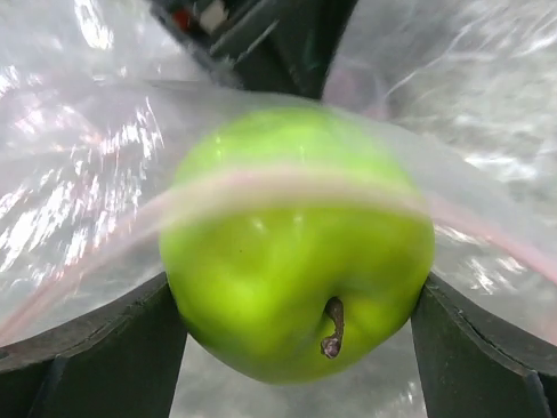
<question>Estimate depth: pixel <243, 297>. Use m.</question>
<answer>0.104 meters</answer>
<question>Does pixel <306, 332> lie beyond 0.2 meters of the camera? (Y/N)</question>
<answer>N</answer>
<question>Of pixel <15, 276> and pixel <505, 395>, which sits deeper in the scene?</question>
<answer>Pixel <15, 276></answer>
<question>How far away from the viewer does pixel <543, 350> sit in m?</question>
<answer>0.077 meters</answer>
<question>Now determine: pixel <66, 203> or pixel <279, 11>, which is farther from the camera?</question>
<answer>Pixel <66, 203></answer>
